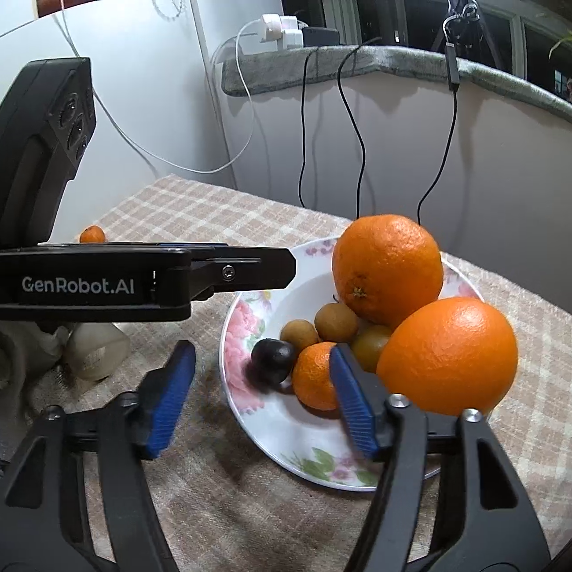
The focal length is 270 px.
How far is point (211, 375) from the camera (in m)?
0.178
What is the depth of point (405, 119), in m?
0.297
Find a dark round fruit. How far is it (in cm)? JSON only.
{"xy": [274, 358], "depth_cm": 13.9}
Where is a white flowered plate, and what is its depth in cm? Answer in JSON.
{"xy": [306, 443], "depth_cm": 11.5}
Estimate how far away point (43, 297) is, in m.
0.059
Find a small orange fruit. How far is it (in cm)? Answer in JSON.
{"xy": [313, 388], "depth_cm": 12.7}
